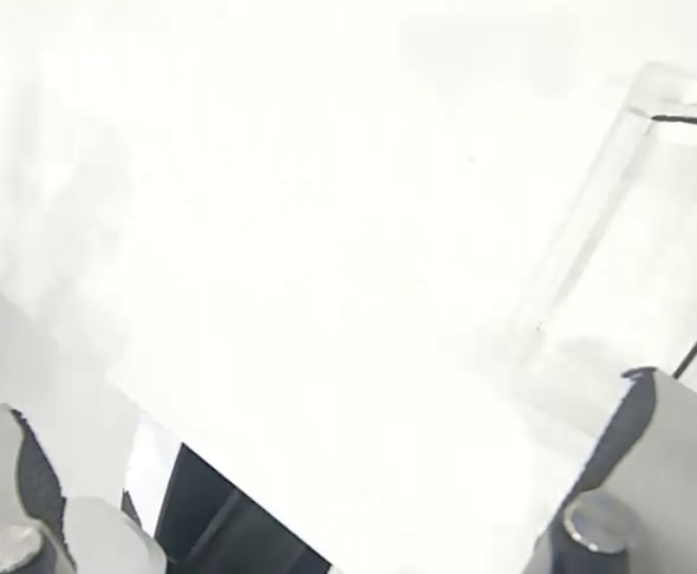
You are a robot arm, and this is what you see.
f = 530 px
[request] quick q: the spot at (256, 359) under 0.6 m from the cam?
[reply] Yes
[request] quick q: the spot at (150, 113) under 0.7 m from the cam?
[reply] Yes
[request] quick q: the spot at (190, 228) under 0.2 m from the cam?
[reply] No
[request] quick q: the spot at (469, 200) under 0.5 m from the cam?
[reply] Yes
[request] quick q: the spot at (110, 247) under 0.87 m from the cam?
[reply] Yes
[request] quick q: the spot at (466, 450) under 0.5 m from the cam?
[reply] Yes
